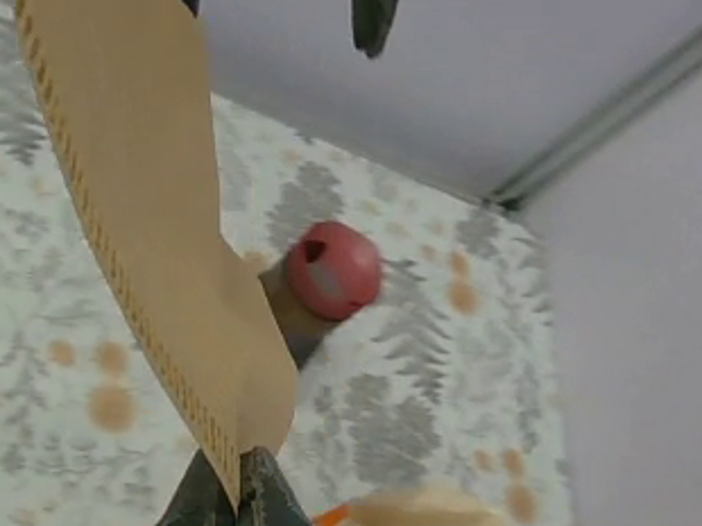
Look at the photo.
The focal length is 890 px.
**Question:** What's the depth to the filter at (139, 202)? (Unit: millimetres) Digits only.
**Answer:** 117

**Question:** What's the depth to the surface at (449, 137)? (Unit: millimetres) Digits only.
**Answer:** 1020

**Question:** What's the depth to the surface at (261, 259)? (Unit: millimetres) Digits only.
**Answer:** 798

